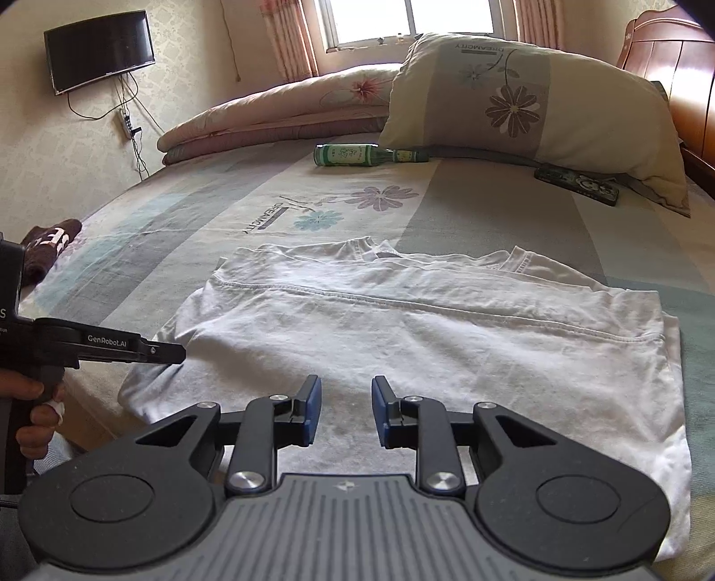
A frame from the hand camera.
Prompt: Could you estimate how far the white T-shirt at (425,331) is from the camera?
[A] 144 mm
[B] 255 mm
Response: B

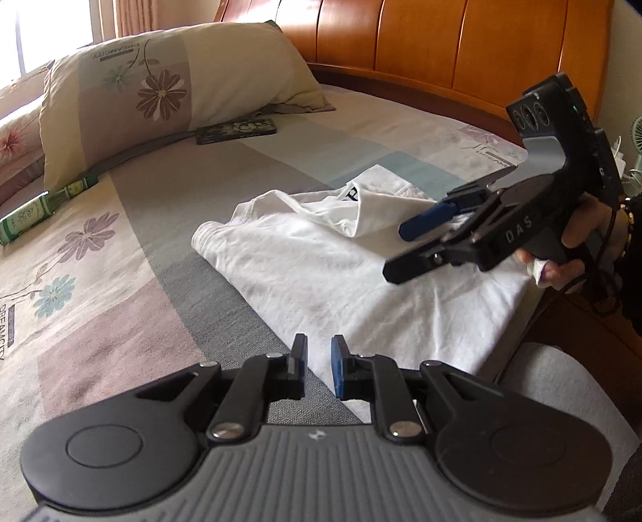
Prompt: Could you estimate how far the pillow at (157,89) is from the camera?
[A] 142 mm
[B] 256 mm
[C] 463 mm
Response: C

